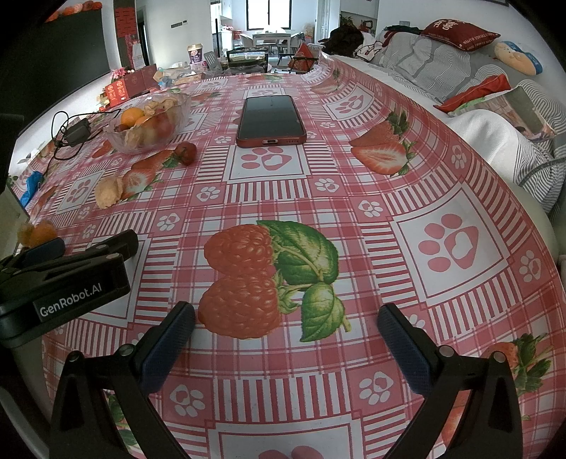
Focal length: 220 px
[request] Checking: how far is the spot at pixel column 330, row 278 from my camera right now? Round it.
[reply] It's 12 cm away.
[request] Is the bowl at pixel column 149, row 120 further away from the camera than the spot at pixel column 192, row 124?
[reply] No
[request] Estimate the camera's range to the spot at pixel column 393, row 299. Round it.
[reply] 11 cm, roughly.
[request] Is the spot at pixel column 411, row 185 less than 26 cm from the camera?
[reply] Yes
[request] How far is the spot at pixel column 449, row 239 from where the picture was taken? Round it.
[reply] Roughly 12 cm from the viewpoint.
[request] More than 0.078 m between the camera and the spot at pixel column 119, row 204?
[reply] Yes
